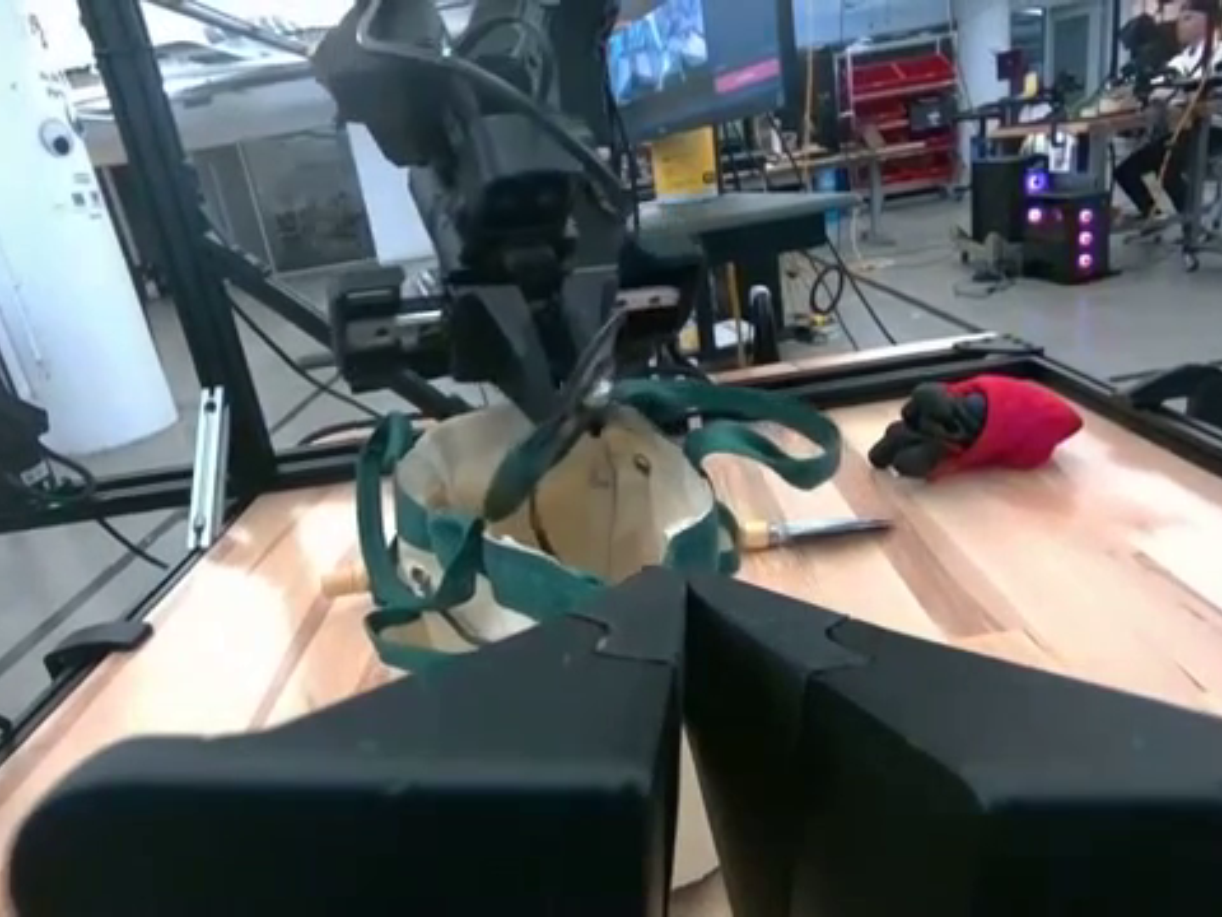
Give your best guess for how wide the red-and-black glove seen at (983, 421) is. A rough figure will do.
It measures about 6 cm.
